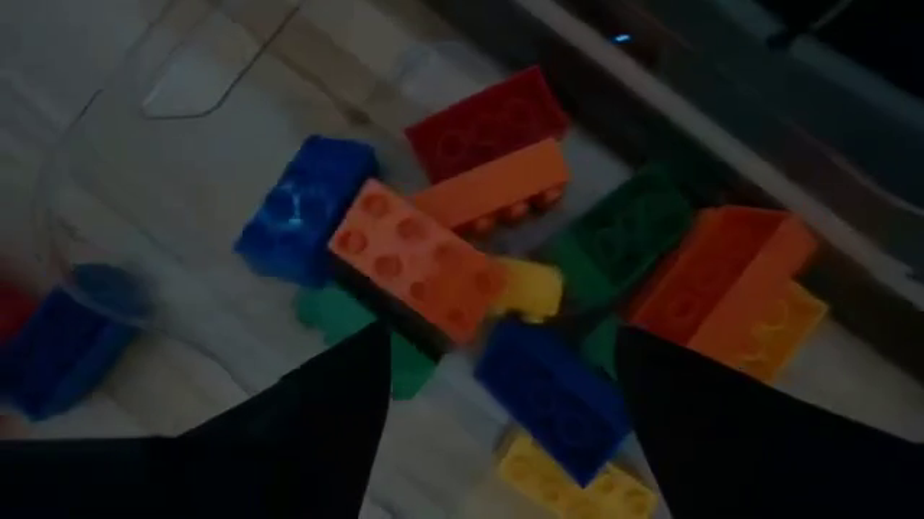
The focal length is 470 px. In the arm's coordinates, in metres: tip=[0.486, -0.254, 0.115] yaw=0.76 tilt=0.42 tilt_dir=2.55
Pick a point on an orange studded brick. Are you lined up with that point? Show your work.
Orange studded brick: at (708, 296)
Where the gripper would land: (509, 318)
Gap right in the image ≈ 0.075 m
Gap up in the image ≈ 0.010 m
Image right, in the arm's axes = (cos(yaw), sin(yaw)) = (cos(0.76), sin(0.76)) = (0.725, 0.689)
Image up, in the arm's axes = (-sin(yaw), cos(yaw)) = (-0.689, 0.725)
Move = gap right × image right + gap up × image up = 0.075 × (0.725, 0.689) + 0.010 × (-0.689, 0.725) = (0.047, 0.059) m
Target = tip + move = (0.486, -0.254) + (0.047, 0.059) = (0.533, -0.195) m
Length of the move = √(0.047² + 0.059²) = 0.075 m
Lined up (within 0.02 m)? 0.075 ≥ 0.02, so no
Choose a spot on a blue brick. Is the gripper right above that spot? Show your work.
Blue brick: at (59, 358)
Where the gripper would land: (509, 318)
Gap right in the image ≈ -0.207 m
Gap up in the image ≈ -0.022 m
Image right, in the arm's axes = (cos(yaw), sin(yaw)) = (cos(0.76), sin(0.76)) = (0.725, 0.689)
Image up, in the arm's axes = (-sin(yaw), cos(yaw)) = (-0.689, 0.725)
Move = gap right × image right + gap up × image up = -0.207 × (0.725, 0.689) + (-0.022) × (-0.689, 0.725) = (-0.135, -0.159) m
Target = tip + move = (0.486, -0.254) + (-0.135, -0.159) = (0.351, -0.413) m
Length of the move = √((-0.135)² + (-0.159)²) = 0.209 m
Lined up (within 0.02 m)? 0.209 ≥ 0.02, so no
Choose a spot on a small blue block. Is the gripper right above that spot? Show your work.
Small blue block: at (280, 245)
Where the gripper would land: (509, 318)
Gap right in the image ≈ -0.090 m
Gap up in the image ≈ 0.029 m
Image right, in the arm's axes = (cos(yaw), sin(yaw)) = (cos(0.76), sin(0.76)) = (0.725, 0.689)
Image up, in the arm's axes = (-sin(yaw), cos(yaw)) = (-0.689, 0.725)
Move = gap right × image right + gap up × image up = -0.090 × (0.725, 0.689) + 0.029 × (-0.689, 0.725) = (-0.085, -0.041) m
Target = tip + move = (0.486, -0.254) + (-0.085, -0.041) = (0.401, -0.295) m
Length of the move = √((-0.085)² + (-0.041)²) = 0.094 m
Lined up (within 0.02 m)? 0.094 ≥ 0.02, so no
